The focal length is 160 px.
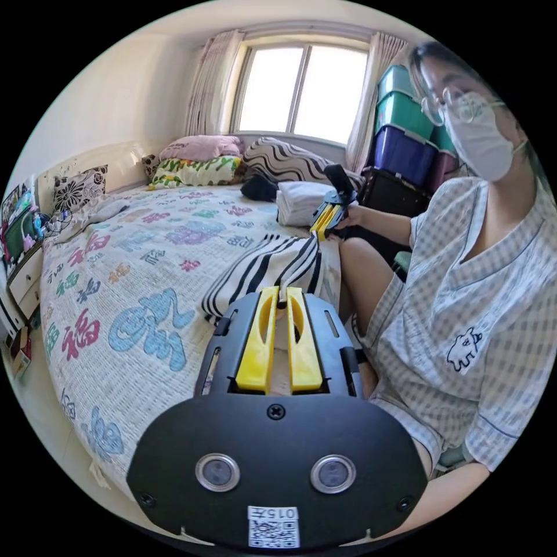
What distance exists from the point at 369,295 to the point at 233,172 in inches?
58.76

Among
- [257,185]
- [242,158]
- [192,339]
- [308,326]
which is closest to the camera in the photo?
[308,326]

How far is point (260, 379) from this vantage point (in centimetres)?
6.2

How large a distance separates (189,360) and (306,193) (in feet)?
2.120

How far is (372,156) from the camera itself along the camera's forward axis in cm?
104.1

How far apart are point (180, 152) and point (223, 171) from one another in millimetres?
674

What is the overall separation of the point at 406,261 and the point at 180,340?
0.917 meters

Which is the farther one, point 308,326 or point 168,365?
point 168,365

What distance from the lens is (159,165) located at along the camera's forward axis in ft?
4.184

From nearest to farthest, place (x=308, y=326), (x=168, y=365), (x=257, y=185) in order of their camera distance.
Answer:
(x=308, y=326) < (x=168, y=365) < (x=257, y=185)

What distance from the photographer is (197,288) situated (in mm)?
326

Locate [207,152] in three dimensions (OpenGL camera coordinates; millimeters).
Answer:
(-735, 1304, -1211)

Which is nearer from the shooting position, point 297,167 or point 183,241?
point 183,241

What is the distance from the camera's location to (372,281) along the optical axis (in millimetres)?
482

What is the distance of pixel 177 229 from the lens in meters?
0.505

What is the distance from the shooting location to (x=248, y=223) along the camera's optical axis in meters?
0.613

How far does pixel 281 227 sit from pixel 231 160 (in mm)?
1200

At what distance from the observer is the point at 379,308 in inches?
17.00

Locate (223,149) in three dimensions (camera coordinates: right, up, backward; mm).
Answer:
(-593, 1366, -1267)

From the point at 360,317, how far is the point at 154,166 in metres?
2.530

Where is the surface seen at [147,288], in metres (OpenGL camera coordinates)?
(-0.304, -0.011, -0.296)

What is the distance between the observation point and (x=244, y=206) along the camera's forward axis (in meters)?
0.774

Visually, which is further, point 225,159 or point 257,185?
point 225,159
